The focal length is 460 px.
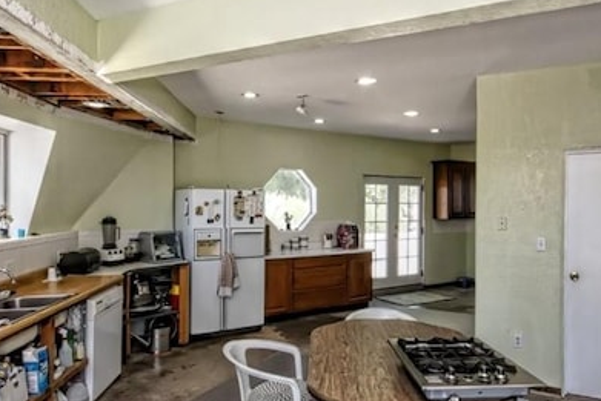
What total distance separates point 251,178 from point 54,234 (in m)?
2.50

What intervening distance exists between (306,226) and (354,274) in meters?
0.95

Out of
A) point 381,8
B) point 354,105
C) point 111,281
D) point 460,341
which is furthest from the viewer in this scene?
point 354,105

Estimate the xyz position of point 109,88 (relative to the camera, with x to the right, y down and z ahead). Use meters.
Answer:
(-1.14, -0.67, 2.83)

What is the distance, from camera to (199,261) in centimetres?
500

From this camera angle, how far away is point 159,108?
3848mm

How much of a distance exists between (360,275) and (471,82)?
3.32 meters

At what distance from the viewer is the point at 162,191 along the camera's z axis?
17.1 feet

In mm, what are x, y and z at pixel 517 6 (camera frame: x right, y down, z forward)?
(811, -721, 1714)

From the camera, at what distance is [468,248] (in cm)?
811

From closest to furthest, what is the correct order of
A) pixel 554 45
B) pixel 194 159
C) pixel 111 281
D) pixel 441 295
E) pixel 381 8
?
1. pixel 381 8
2. pixel 554 45
3. pixel 111 281
4. pixel 194 159
5. pixel 441 295

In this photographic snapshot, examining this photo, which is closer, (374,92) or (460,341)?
(460,341)

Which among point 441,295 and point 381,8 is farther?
point 441,295

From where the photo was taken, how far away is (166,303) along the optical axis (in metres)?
4.77

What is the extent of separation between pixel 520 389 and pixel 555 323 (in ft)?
6.63

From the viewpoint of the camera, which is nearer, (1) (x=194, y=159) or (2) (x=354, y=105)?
(2) (x=354, y=105)

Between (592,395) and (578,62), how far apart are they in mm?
2449

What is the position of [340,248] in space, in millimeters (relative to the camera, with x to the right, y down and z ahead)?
(582, 692, 6589)

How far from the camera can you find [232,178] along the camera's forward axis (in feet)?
19.4

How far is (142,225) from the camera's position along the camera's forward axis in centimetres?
511

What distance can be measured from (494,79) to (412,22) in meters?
2.09

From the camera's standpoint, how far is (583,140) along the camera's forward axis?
132 inches

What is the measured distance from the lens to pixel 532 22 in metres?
2.57
